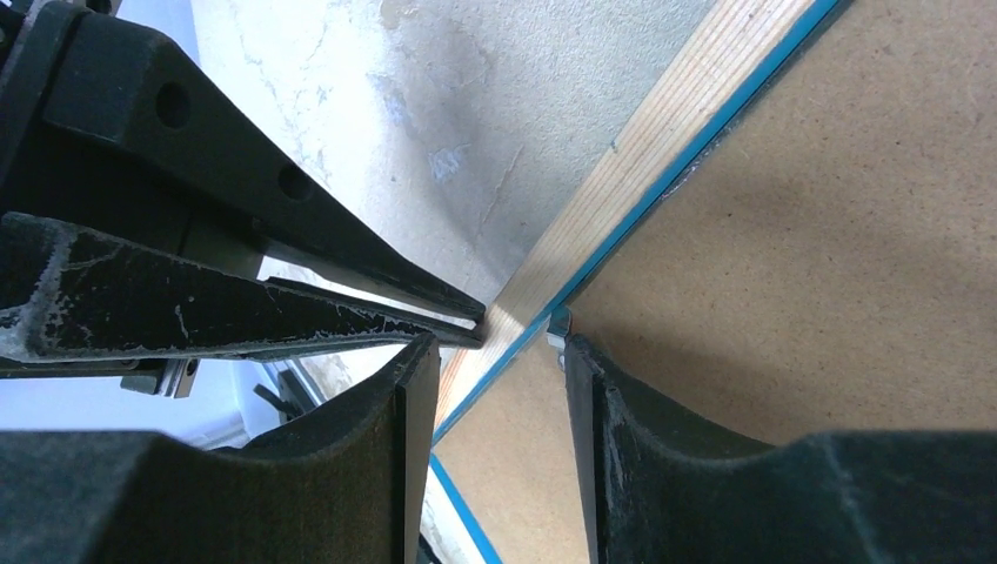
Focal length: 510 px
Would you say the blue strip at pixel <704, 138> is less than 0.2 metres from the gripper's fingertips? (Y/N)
Y

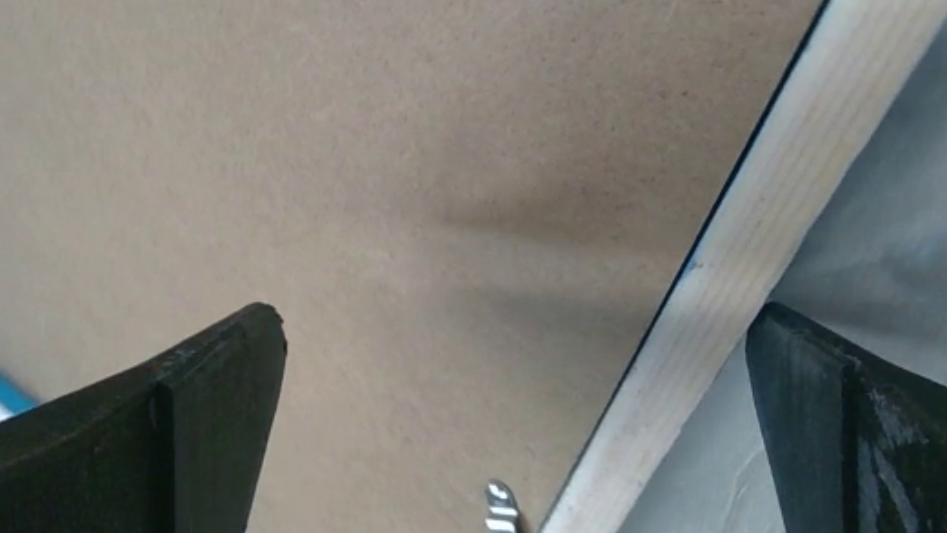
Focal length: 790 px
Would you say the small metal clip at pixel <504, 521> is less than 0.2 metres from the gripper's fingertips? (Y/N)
Y

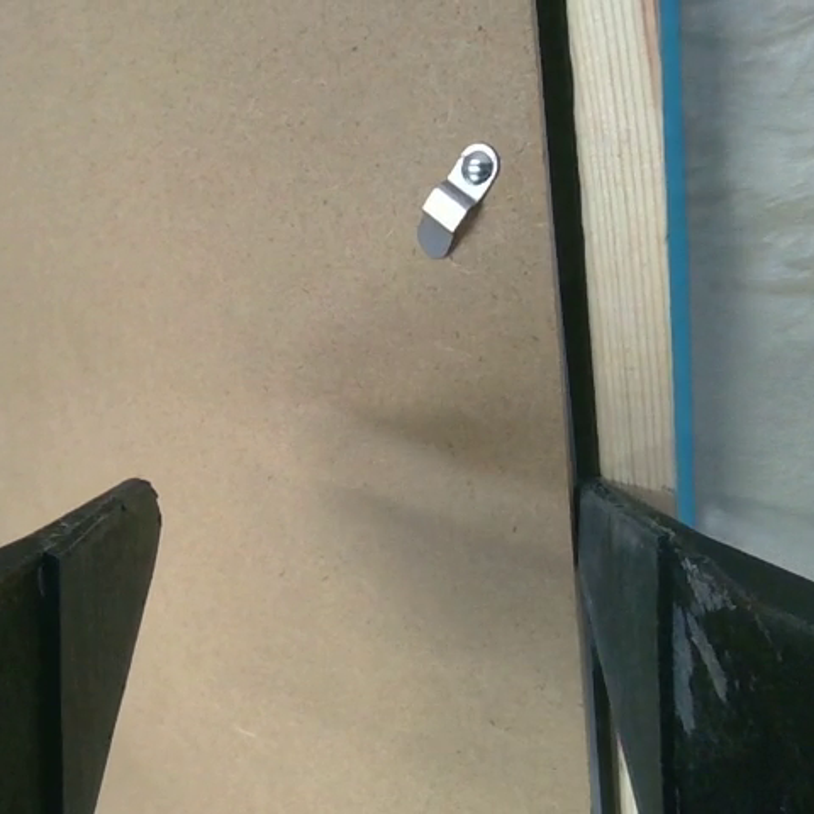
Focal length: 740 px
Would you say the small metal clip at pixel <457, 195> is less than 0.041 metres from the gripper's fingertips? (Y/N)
N

